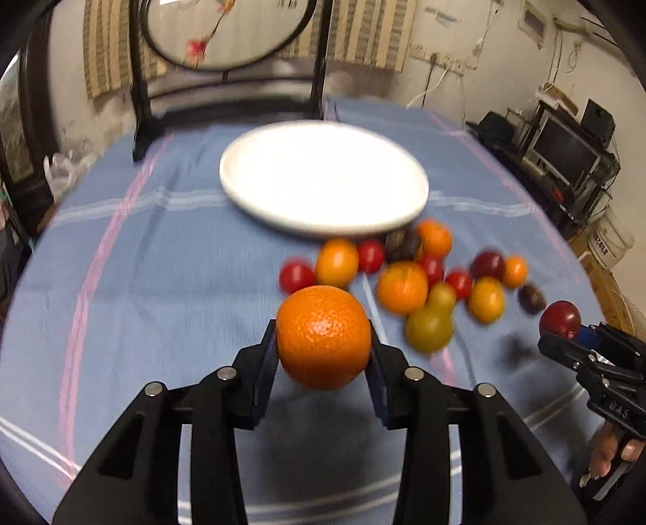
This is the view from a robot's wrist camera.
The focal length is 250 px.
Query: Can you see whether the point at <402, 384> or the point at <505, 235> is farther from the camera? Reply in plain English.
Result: The point at <505, 235> sits farther back.
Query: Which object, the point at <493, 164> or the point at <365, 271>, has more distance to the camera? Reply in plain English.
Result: The point at <493, 164> is further.
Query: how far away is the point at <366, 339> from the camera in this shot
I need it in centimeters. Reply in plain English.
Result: I'd say 9.2 centimetres.
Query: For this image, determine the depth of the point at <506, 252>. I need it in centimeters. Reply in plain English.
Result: 26.7 centimetres from the camera.
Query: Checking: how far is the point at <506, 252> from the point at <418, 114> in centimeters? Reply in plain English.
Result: roughly 53.4 centimetres
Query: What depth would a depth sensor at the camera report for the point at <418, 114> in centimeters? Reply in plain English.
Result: Looks like 58.9 centimetres.
